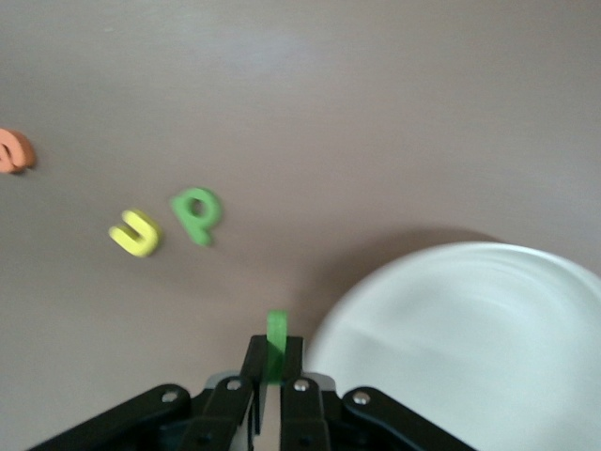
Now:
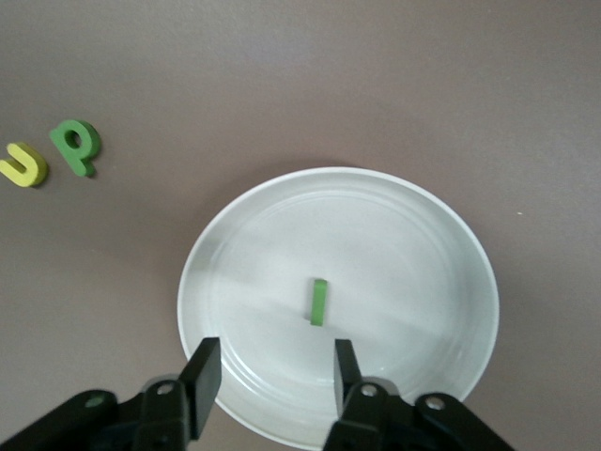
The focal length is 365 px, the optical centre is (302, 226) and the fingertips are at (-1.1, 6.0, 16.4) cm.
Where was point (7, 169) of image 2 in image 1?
[121, 237]
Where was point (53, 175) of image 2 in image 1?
[168, 244]
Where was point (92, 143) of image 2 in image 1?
[214, 211]
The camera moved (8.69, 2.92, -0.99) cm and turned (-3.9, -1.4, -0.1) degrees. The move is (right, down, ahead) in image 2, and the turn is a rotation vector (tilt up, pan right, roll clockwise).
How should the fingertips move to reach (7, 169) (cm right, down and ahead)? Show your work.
In image 1: (121, 237)
Lens distortion: small
Without the rotation = (121, 237) rotated by (3.9, 1.4, 0.1) degrees = (132, 212)
Parallax in x = 132 - 7 = 125 px
Pixels from centre = 132 - 302 = -170 px
Depth = (focal length * move right - pixels from centre * move ahead) / parallax = (365 * 8.69 - (-170) * (-0.99)) / 125 = (3171.85 - 168.3) / 125 = 3003.55 / 125 = 24.0 cm
Right of the camera ~ -19.7 cm
Down from the camera ~ -3.8 cm
Offset = (right, down, depth) - fingertips = (-19.7, -3.8, 24.0) - (-1.1, 6.0, 16.4) = (-18.6, -9.8, 7.6) cm
Is that point where the fingertips would close? no
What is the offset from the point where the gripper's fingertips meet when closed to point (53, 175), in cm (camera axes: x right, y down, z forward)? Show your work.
In image 1: (168, 244)
Lens distortion: small
Without the rotation = (168, 244) rotated by (3.9, 1.4, 0.1) degrees = (178, 219)
Parallax in x = 178 - 53 = 125 px
Pixels from centre = 178 - 302 = -124 px
Depth = (focal length * move right - pixels from centre * move ahead) / parallax = (365 * 8.69 - (-124) * (-0.99)) / 125 = (3171.85 - 122.76) / 125 = 3049.09 / 125 = 24.4 cm
Right of the camera ~ -16.9 cm
Down from the camera ~ -3.5 cm
Offset = (right, down, depth) - fingertips = (-16.9, -3.5, 24.4) - (-1.1, 6.0, 16.4) = (-15.8, -9.5, 8.0) cm
Is that point where the fingertips would close? no
